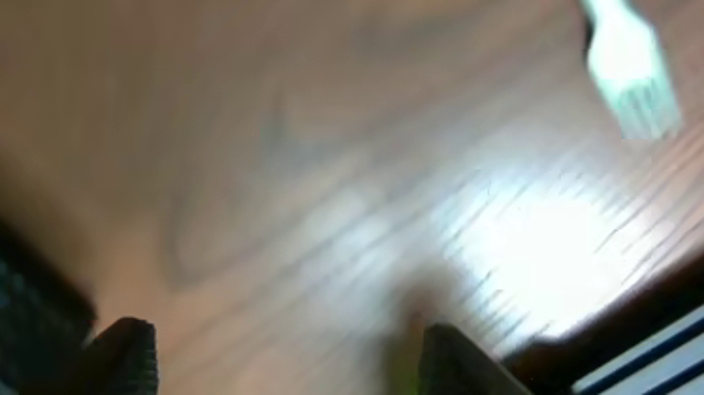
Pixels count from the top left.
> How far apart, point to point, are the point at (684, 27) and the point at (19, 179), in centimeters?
Just about 33.1 centimeters.
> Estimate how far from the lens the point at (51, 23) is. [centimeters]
That's 27.8 centimeters.
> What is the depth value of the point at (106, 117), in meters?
Roughly 0.298 meters.
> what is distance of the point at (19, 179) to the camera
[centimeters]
31.7 centimeters, roughly.
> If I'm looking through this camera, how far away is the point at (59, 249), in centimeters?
Depth: 33.5 centimeters.
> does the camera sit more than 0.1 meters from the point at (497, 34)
yes
